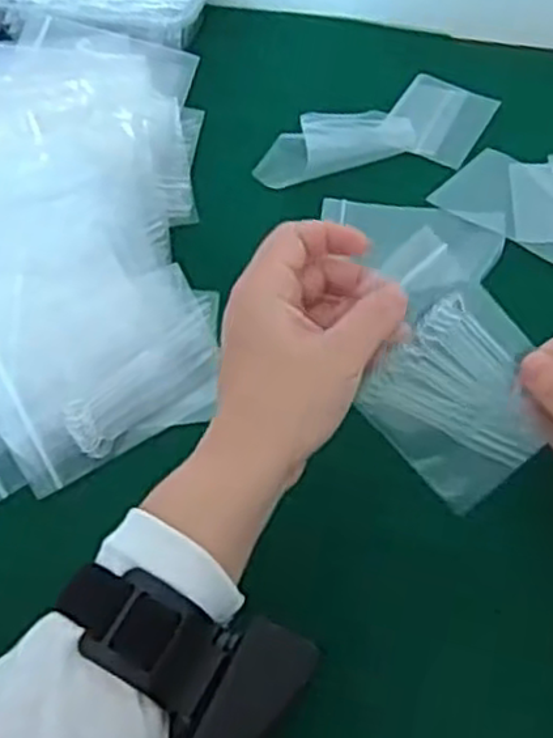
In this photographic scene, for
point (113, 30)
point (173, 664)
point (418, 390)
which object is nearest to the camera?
point (173, 664)

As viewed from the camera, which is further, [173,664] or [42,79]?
[42,79]

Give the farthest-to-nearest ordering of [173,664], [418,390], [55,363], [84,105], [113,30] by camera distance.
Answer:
1. [113,30]
2. [84,105]
3. [55,363]
4. [418,390]
5. [173,664]

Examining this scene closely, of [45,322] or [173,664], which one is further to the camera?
[45,322]

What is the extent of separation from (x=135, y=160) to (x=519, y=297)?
243mm

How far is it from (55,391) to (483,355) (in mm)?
213

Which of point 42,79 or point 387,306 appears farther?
point 42,79

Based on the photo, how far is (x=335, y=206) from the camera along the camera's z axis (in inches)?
22.06

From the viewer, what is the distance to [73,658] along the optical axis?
0.32 meters

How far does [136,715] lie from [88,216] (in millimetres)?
262

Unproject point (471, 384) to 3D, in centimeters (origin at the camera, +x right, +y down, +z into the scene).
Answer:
(9.2, 0.7, 40.4)

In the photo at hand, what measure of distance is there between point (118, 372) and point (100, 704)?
0.18 meters

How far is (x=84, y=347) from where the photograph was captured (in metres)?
0.46

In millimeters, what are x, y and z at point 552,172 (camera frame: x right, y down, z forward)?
(191, -136, 576)

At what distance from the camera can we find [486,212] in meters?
0.56

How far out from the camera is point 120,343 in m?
0.47

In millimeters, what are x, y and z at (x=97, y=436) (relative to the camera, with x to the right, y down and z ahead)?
(-90, 33, 455)

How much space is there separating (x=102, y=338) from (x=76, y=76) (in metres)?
0.20

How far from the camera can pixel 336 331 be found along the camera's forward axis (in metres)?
0.37

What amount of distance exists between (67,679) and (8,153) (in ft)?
0.97

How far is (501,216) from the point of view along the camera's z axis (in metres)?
0.55

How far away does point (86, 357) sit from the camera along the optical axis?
1.507 feet

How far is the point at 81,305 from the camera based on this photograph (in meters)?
0.46
